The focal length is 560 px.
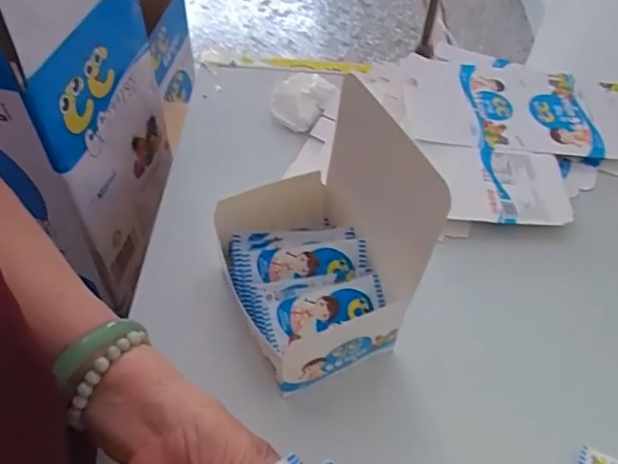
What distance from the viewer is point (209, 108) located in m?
0.70

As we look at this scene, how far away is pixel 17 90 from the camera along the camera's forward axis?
472 millimetres

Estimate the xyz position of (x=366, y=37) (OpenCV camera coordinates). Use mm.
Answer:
(205, -695, 2001)

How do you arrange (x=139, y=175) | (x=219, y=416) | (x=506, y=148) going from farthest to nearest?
(x=139, y=175)
(x=506, y=148)
(x=219, y=416)

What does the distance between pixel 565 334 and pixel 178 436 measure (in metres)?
0.39

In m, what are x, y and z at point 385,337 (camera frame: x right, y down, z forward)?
(0.061, 0.085, 0.449)

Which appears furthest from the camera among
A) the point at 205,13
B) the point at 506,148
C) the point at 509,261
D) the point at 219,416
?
the point at 205,13

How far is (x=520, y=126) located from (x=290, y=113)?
0.873 ft

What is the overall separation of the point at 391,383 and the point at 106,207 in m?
0.38

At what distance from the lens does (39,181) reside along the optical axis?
556 millimetres

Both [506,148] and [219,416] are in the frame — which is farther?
[506,148]

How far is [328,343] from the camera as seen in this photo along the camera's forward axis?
41.3cm

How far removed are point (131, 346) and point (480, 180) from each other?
1.263ft

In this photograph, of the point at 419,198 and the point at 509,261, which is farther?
the point at 509,261

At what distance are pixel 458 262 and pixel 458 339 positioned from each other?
8.7cm

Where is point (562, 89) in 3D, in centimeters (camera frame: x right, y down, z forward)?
(31.8, -17.9, 69.2)

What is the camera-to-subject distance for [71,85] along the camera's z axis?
528mm

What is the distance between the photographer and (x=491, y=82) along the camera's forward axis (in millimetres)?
692

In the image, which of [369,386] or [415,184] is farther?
[369,386]

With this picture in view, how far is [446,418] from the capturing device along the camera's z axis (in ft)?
1.97

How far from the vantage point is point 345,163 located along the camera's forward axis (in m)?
0.46

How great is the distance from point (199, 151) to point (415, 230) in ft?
1.24

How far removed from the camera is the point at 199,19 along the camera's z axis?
2032 mm
